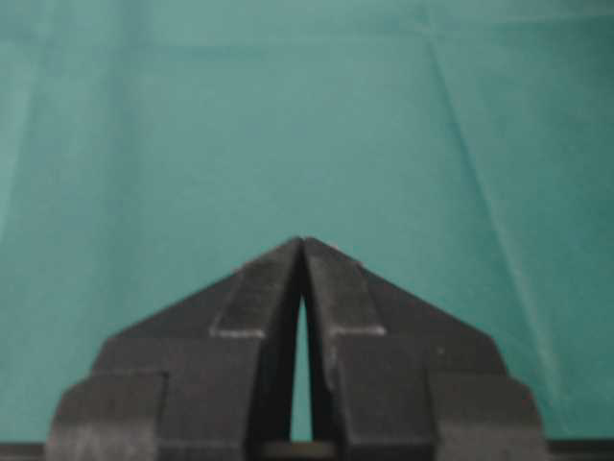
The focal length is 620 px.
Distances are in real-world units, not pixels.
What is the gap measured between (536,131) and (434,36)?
0.10 meters

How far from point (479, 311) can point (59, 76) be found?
303mm

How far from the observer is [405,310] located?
0.311ft

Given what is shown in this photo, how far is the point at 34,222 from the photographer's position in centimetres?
33.8

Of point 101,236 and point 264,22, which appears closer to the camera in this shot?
point 101,236

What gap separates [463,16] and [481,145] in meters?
0.13

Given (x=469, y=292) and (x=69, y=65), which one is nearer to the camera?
(x=469, y=292)

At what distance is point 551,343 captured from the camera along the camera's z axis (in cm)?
29.0

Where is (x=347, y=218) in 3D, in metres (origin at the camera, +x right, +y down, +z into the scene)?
(0.024, -0.011, 0.343)

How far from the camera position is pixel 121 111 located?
38.9cm

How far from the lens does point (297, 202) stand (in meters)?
0.35

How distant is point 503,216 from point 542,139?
6.8 centimetres

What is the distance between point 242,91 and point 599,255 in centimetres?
23.3

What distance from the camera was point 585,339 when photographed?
0.29 meters

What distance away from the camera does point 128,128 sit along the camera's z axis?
381 millimetres

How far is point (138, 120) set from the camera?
385 millimetres

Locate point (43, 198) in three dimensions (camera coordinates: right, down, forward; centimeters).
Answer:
(-14.5, -2.2, 34.8)

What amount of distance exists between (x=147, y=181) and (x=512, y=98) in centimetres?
23.2

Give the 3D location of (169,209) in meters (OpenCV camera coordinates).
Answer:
(-0.073, -0.016, 0.342)

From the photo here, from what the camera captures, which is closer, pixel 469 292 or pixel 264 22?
pixel 469 292

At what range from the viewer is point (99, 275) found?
1.040ft
